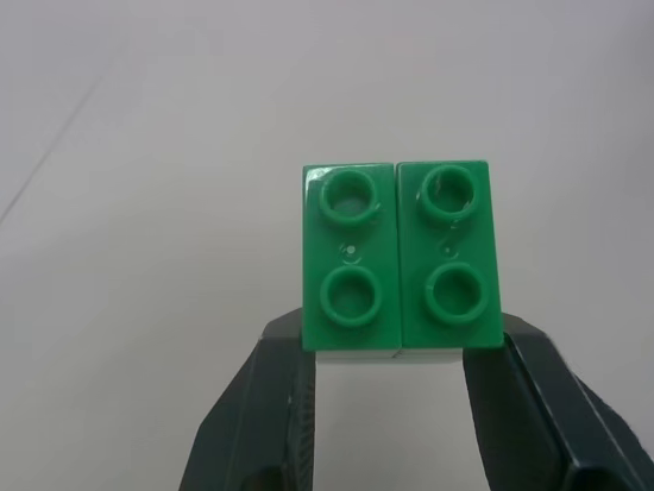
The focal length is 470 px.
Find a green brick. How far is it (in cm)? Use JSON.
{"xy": [351, 270], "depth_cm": 7.4}
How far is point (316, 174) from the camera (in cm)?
8.0
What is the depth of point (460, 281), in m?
0.075
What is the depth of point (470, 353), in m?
0.089
